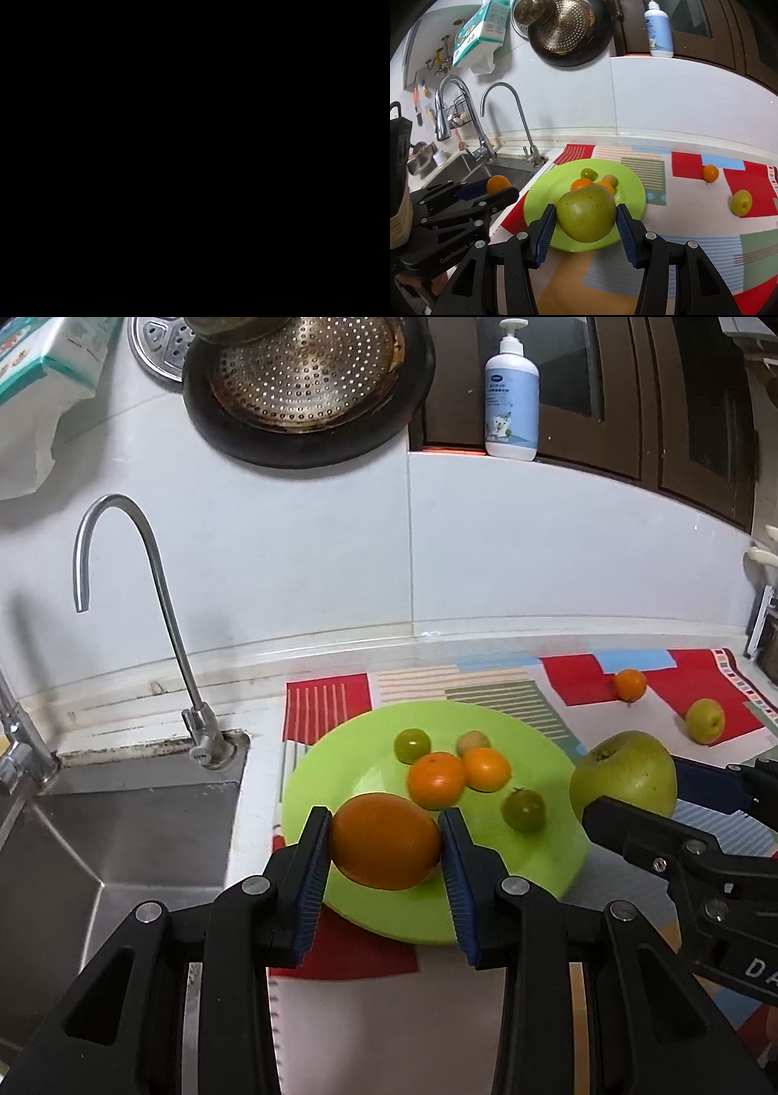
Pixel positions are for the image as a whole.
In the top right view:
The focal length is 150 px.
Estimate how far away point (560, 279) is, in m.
0.159
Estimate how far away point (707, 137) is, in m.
0.295
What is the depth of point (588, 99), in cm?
36.9
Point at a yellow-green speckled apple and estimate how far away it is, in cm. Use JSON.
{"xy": [586, 214], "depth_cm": 10.0}
